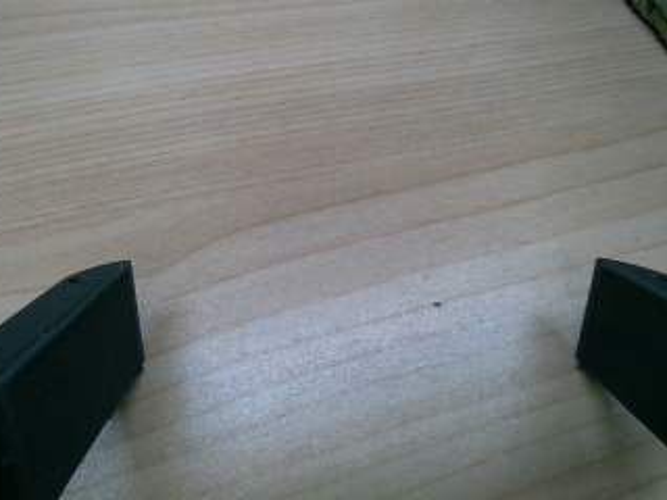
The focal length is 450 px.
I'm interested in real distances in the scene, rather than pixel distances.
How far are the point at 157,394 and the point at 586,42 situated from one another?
0.161 m

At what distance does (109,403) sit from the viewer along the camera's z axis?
7.3 cm

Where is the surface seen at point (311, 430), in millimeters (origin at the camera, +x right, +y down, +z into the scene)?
(-5, 39, 97)

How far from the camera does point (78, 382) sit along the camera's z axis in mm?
65

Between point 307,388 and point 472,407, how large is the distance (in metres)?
0.036

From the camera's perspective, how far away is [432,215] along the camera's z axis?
11.9 centimetres

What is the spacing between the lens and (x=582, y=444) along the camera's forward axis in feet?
0.322

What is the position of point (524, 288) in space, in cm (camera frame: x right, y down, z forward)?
(4.6, 0.9, 11.2)

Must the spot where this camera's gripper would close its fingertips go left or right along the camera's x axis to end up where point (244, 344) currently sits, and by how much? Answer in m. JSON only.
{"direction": "left", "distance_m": 0.024}

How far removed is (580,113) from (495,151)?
3.1 centimetres

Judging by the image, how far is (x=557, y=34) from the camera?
147mm

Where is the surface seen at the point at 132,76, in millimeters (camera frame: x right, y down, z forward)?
(-61, -53, 133)

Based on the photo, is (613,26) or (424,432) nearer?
(424,432)

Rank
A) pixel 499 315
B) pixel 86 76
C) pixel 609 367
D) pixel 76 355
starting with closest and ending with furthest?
1. pixel 76 355
2. pixel 609 367
3. pixel 499 315
4. pixel 86 76

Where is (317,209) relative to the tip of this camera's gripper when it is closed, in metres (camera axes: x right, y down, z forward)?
(-0.008, -0.018, 0.004)

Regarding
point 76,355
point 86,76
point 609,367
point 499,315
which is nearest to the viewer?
point 76,355

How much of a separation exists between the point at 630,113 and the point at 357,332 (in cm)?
10.5

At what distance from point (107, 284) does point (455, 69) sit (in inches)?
4.60

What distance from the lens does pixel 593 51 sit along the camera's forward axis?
145mm

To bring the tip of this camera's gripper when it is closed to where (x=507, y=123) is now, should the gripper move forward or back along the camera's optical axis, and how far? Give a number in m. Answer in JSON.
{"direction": "forward", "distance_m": 0.018}

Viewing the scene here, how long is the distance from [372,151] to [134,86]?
0.240ft

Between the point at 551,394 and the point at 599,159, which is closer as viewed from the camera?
the point at 551,394

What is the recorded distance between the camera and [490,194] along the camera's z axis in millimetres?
122

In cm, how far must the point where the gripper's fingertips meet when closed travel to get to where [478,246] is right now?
3.4

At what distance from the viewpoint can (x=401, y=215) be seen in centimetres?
11.8

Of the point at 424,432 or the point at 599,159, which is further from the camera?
the point at 599,159

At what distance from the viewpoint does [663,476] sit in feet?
0.282
